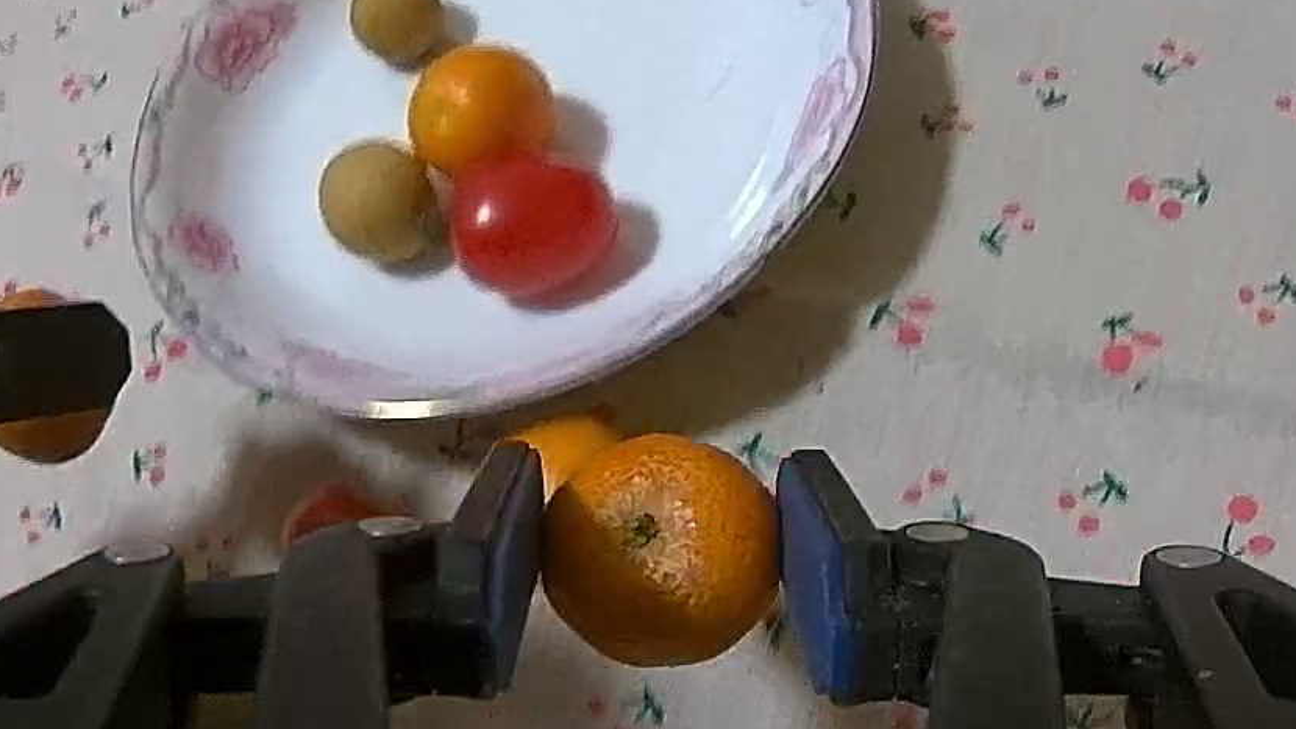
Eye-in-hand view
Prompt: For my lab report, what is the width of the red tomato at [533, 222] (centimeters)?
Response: 3.5

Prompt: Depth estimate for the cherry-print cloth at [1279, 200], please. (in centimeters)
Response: 23.2

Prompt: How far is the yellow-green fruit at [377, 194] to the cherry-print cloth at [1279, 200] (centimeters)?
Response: 20.3

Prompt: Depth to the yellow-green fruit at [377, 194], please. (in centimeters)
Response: 25.8

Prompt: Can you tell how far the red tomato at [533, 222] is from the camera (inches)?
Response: 9.5

